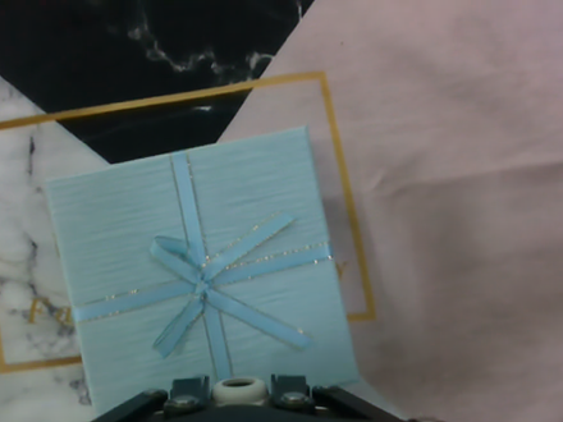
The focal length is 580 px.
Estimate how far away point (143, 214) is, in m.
0.335
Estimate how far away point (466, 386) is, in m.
0.410
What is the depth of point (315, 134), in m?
0.399
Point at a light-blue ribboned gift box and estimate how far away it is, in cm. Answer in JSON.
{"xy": [192, 229], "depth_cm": 33.7}
